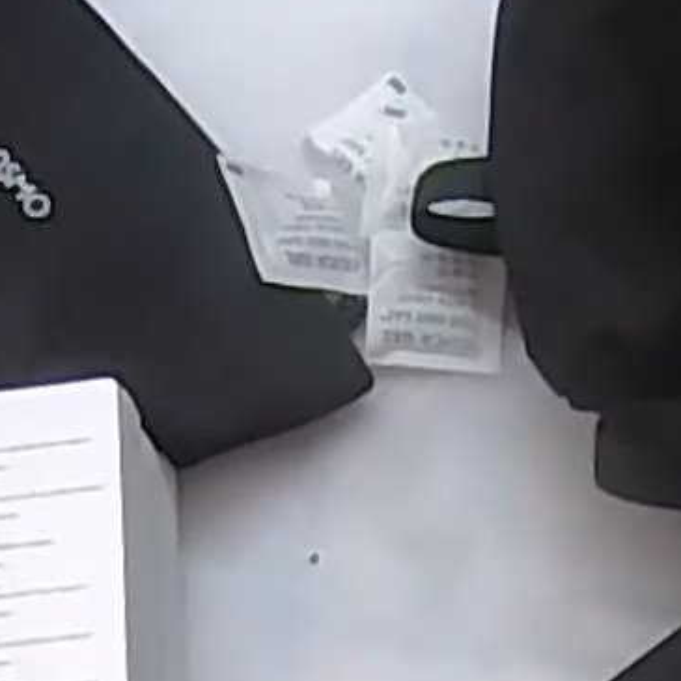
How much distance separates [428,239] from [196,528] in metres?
0.105

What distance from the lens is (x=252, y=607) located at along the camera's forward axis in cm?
38.2

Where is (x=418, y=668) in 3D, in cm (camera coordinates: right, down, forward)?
(2.1, 9.0, 37.5)

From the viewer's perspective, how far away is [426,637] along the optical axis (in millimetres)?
378

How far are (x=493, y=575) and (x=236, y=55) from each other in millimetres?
181

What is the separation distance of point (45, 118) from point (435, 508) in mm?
153

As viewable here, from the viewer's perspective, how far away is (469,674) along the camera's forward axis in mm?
373

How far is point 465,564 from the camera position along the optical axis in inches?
15.14

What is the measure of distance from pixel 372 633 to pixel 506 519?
50mm

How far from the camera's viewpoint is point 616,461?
13.22 inches

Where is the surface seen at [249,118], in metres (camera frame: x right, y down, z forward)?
(-0.026, -0.066, 0.438)

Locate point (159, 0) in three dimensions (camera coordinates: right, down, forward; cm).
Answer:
(-5.4, -10.3, 45.3)

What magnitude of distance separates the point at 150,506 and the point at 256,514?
40mm

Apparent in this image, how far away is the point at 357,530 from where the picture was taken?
39.0 centimetres

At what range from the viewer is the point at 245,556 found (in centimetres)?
38.7

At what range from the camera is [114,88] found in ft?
1.359

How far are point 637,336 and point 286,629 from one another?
5.03 inches

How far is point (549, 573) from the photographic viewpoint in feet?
1.247
